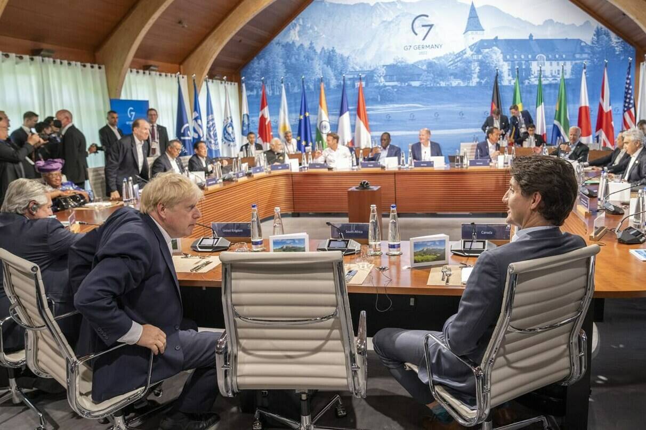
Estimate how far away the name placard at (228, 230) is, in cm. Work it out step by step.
Edge pixels: (212, 229), (250, 229)
Real span: about 23.6 cm
Span in the image = 250 - 212 = 38 px
Focal length: about 550 px
Depth = focal length * real span / span in the image = 550 * 23.6 / 38 = 341.6 cm
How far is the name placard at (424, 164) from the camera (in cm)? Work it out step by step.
Edge pixels: (412, 164), (433, 164)
Real span: about 27.4 cm
Span in the image = 433 - 412 = 21 px
Depth = focal length * real span / span in the image = 550 * 27.4 / 21 = 717.6 cm
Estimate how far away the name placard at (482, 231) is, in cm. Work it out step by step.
Edge pixels: (461, 231), (510, 231)
Real span: about 26.1 cm
Span in the image = 510 - 461 = 49 px
Depth = focal length * real span / span in the image = 550 * 26.1 / 49 = 293.0 cm
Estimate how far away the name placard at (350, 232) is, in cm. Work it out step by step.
Edge pixels: (326, 224), (369, 225)
Real span: about 24.6 cm
Span in the image = sqrt((369 - 326)^2 + (225 - 224)^2) = 43 px
Depth = focal length * real span / span in the image = 550 * 24.6 / 43 = 314.7 cm
